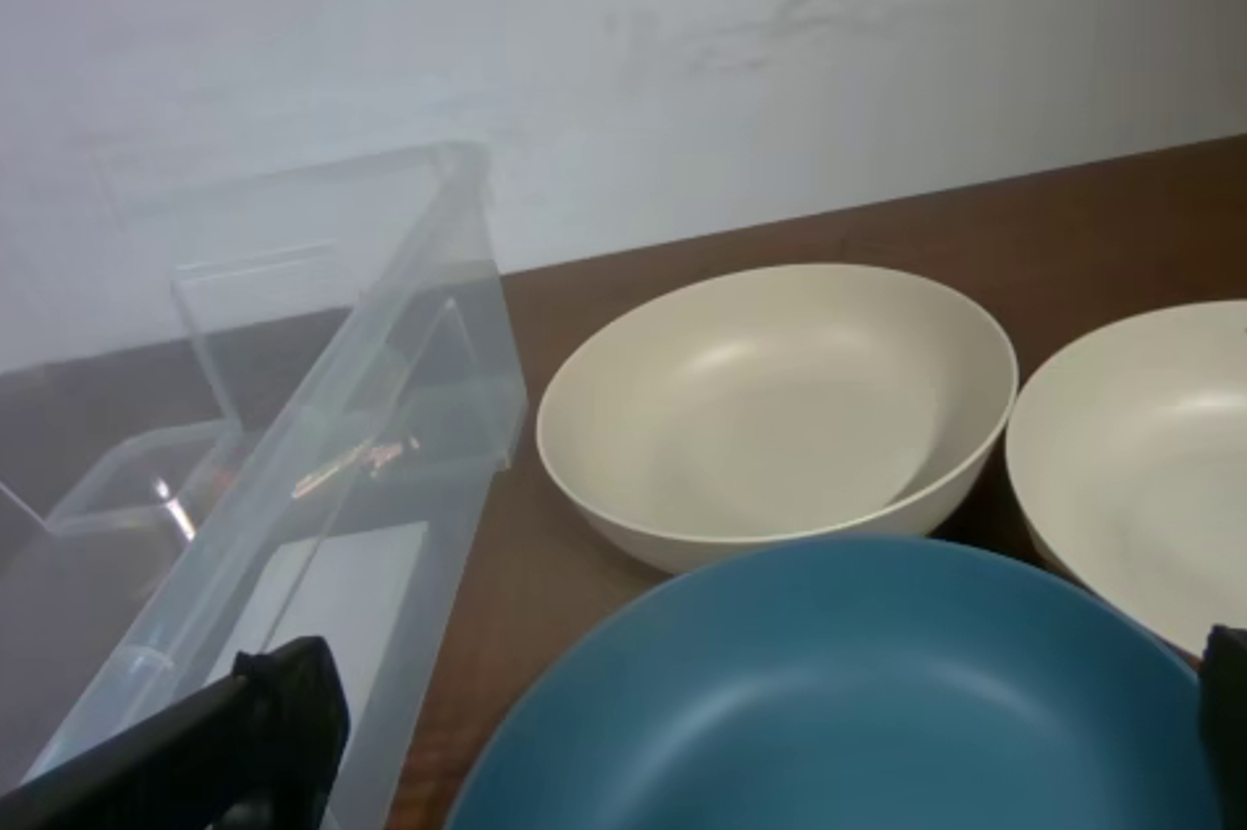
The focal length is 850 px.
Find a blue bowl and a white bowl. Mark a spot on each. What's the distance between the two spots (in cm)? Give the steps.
Blue bowl: pixel (857, 689), depth ≈ 27.3 cm
White bowl: pixel (776, 412), depth ≈ 42.4 cm
Offset across the image ≈ 8.5 cm
Depth offset = 42.4 - 27.3 = 15.1 cm
Straight-line distance = √(offset across the image² + depth offset²) = √(8.5² + 15.1²) = 17.3 cm
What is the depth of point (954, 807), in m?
0.244
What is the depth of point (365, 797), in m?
0.266
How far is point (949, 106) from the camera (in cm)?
59.3
